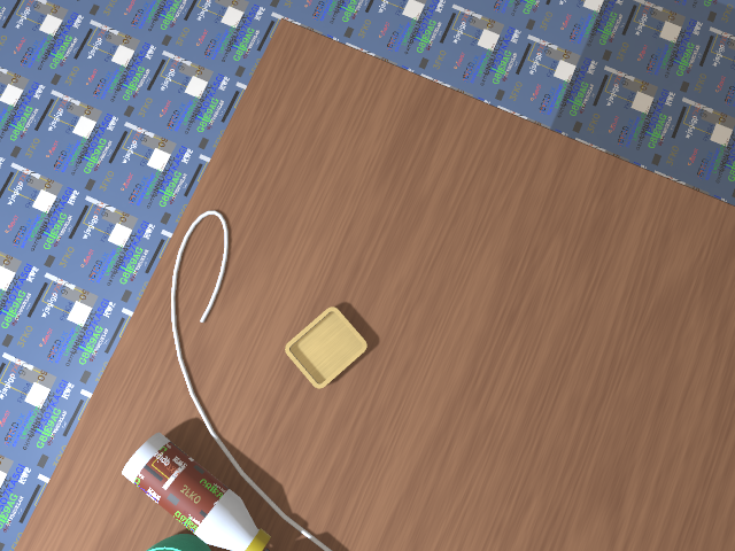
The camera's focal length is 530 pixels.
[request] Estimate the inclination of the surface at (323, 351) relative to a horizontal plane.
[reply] 0°
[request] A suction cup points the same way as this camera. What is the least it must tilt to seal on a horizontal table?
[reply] 8°
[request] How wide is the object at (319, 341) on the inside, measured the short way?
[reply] 50 mm
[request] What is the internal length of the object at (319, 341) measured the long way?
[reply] 62 mm
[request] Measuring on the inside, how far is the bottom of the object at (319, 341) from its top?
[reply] 8 mm
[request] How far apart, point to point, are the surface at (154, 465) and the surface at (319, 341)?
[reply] 196 mm
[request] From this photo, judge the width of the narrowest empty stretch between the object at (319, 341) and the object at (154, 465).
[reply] 129 mm
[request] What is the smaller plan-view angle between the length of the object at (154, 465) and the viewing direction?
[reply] 52°
